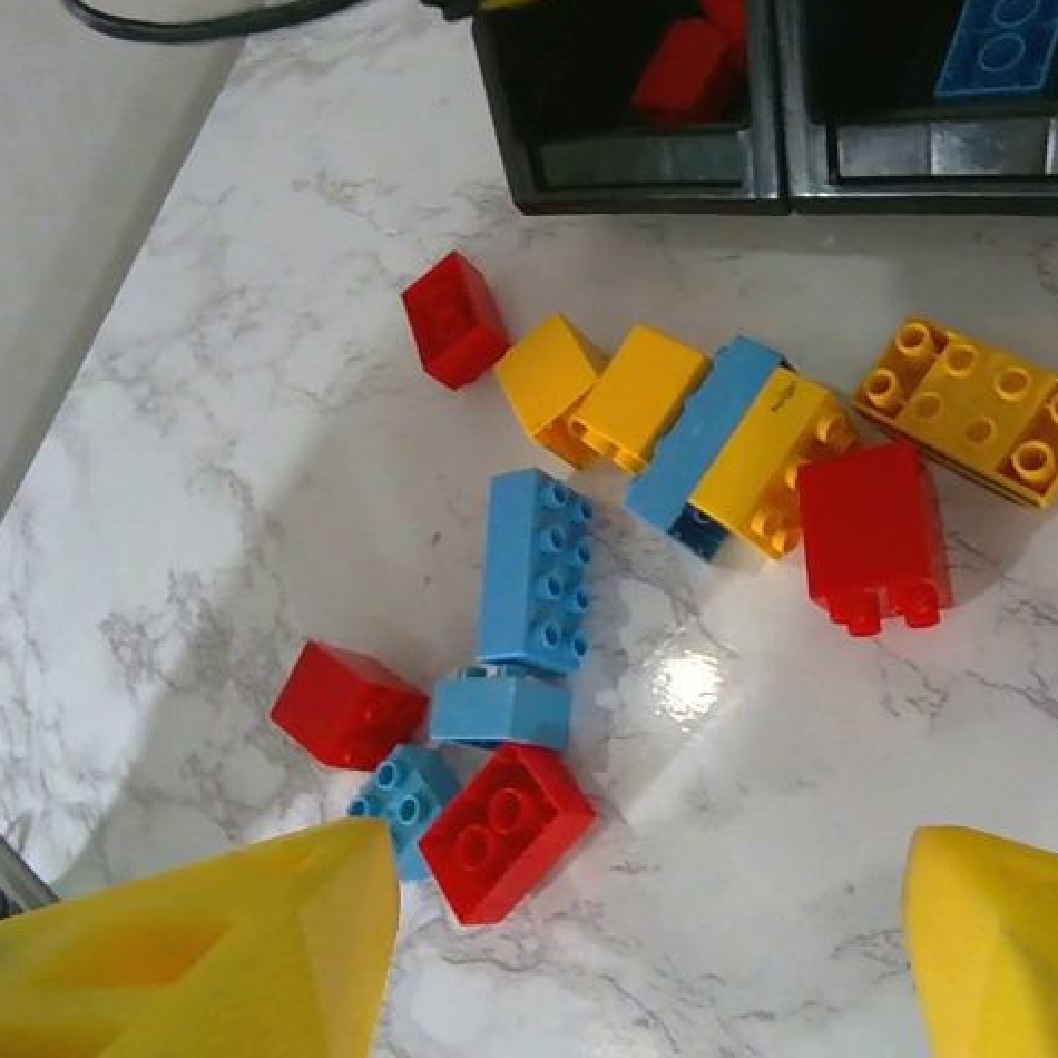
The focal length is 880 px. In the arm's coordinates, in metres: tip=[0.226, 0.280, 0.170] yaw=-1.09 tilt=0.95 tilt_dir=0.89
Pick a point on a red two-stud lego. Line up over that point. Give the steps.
Red two-stud lego: at (874, 535)
Spot straight below the gripper: (962, 895)
Error right in the image: about -0.004 m
Error up in the image: about 0.085 m
Image right, in the arm's axes = (cos(yaw), sin(yaw)) = (cos(-1.09), sin(-1.09)) = (0.462, -0.887)
Image up, in the arm's axes = (-sin(yaw), cos(yaw)) = (0.887, 0.462)
Move = error right * image right + error up * image up = -0.004 * (0.462, -0.887) + 0.085 * (0.887, 0.462) = (0.074, 0.043) m
Goal = tip + move = (0.226, 0.280) + (0.074, 0.043) = (0.300, 0.323) m
Length of the move = sqrt(0.074^2 + 0.043^2) = 0.086 m
Lined up already (within 0.02 m)? 0.086 >= 0.02, so no
